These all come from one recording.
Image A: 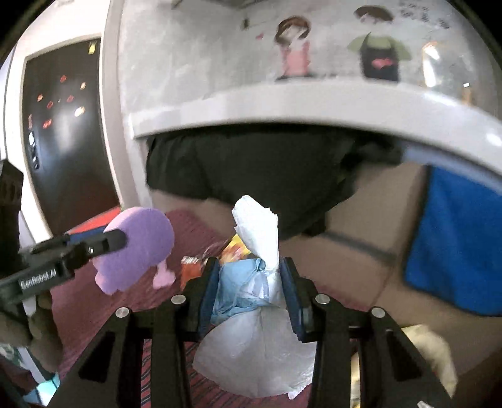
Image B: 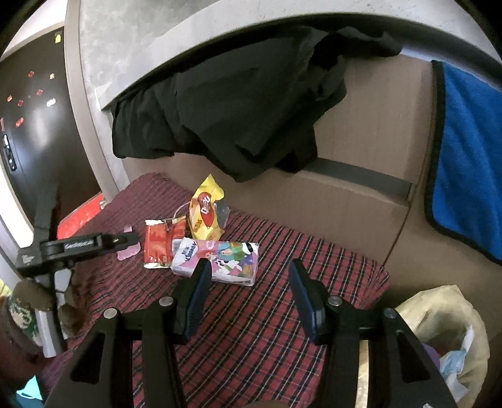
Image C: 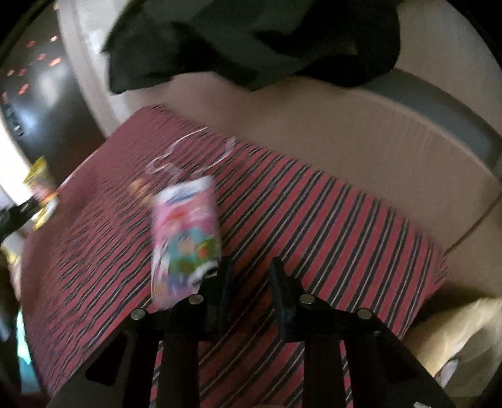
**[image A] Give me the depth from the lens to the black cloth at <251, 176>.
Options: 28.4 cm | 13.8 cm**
28.4 cm

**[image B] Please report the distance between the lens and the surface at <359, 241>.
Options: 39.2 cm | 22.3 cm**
22.3 cm

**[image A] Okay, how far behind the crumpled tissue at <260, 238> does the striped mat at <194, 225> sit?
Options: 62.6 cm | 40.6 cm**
40.6 cm

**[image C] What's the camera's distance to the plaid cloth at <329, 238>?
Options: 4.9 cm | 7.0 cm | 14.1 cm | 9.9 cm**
14.1 cm

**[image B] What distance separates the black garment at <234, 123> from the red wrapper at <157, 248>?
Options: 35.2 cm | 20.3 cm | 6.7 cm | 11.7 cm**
20.3 cm

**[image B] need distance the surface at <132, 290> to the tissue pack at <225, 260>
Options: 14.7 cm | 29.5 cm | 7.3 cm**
14.7 cm

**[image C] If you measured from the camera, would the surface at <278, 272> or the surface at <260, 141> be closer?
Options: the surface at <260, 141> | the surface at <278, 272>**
the surface at <278, 272>

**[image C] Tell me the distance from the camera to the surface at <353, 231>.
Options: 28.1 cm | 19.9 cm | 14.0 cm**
14.0 cm

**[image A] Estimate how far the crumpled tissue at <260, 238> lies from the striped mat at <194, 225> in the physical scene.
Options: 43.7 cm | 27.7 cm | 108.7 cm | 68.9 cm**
43.7 cm

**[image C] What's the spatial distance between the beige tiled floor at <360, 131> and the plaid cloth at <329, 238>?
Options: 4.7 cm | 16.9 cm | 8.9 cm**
8.9 cm

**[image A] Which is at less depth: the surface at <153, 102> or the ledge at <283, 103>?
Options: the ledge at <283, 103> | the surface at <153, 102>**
the ledge at <283, 103>

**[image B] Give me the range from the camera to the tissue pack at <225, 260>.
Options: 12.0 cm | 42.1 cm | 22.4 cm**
22.4 cm

